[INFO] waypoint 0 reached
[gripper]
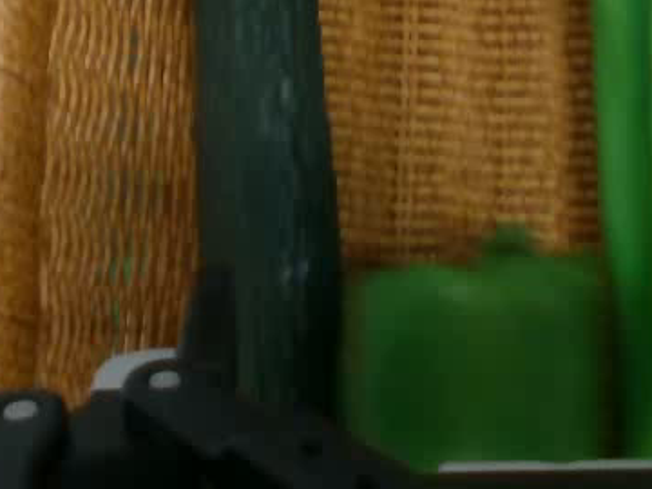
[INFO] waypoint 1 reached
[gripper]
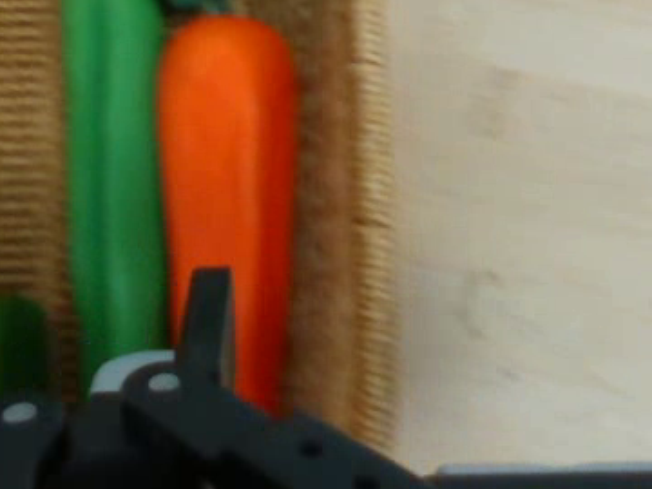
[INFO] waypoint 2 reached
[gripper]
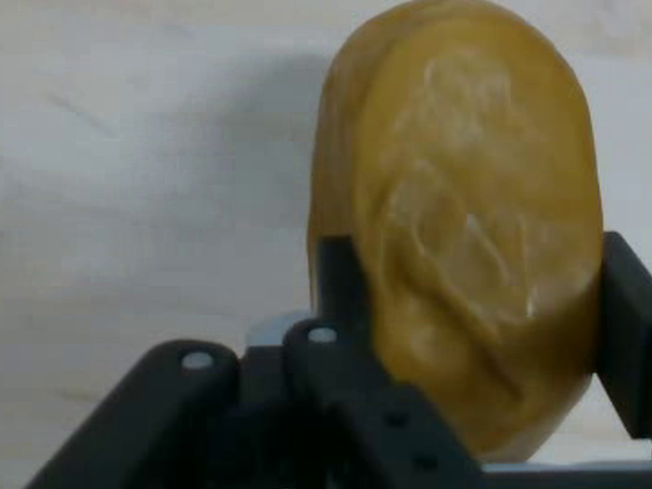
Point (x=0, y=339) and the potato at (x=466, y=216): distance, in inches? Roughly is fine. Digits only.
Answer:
6
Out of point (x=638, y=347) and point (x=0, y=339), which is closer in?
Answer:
point (x=638, y=347)
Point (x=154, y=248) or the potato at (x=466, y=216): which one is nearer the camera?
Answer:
potato at (x=466, y=216)
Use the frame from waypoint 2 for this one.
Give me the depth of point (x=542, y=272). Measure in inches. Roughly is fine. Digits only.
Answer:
7
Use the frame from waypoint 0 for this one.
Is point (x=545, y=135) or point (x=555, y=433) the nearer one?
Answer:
point (x=555, y=433)
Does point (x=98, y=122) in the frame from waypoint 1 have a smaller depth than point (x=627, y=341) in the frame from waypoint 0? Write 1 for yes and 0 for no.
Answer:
0
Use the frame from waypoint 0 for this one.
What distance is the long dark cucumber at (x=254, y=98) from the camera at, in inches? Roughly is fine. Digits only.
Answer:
11
